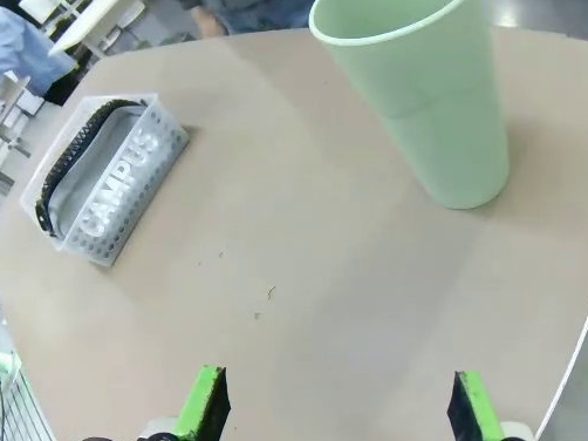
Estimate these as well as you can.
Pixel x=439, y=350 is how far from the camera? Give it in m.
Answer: 0.240 m or so.
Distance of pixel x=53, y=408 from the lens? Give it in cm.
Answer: Maybe 42.5 cm.
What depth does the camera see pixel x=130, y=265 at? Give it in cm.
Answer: It's roughly 45.8 cm from the lens.
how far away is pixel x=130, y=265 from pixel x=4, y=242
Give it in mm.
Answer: Roughly 581 mm in a straight line.
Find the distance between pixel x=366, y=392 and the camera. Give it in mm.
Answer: Around 252 mm.
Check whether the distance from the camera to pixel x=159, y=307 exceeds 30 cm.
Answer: Yep
